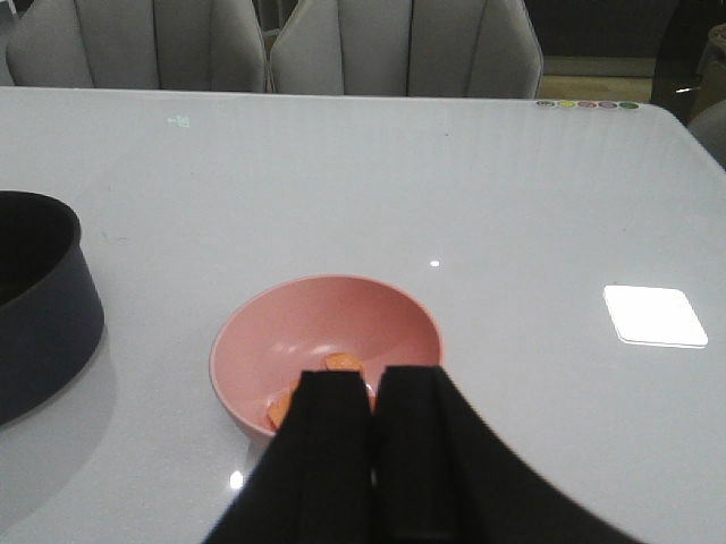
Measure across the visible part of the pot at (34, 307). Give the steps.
True size: about 14.3 cm
Edges: (52, 198), (52, 396)
Apparent size = 396 - 198 = 198 px
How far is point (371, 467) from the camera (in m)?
0.088
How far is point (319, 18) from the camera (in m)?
0.997
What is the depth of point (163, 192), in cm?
60.2
